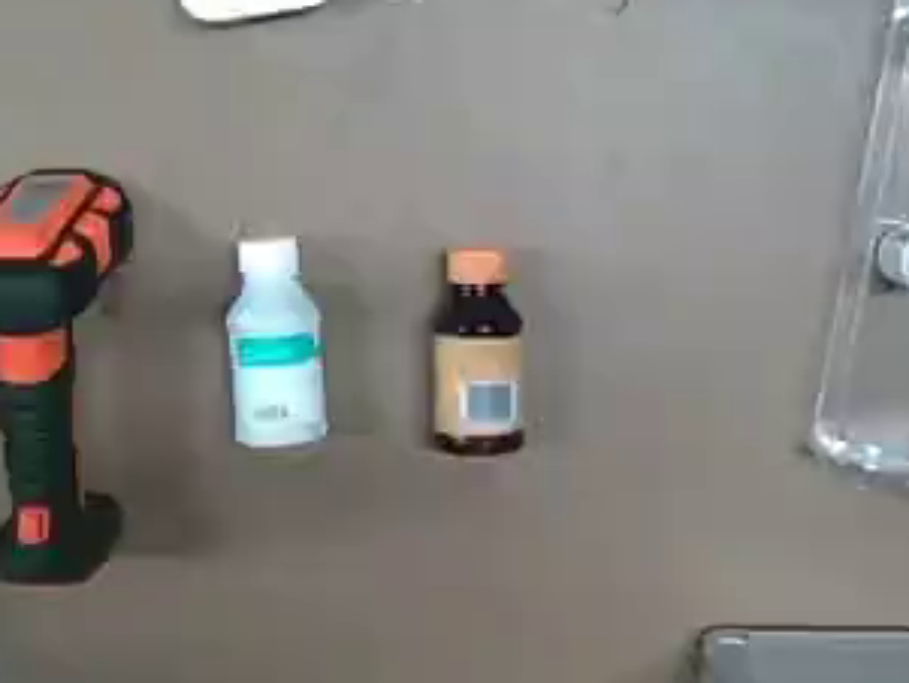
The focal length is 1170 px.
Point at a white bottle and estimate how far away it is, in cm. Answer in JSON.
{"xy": [273, 321], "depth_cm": 55.6}
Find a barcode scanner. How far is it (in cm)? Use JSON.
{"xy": [49, 237], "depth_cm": 52.3}
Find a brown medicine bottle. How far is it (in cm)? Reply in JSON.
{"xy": [478, 327], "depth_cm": 55.6}
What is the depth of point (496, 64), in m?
0.568
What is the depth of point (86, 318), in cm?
59.9
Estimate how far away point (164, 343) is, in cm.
60.0
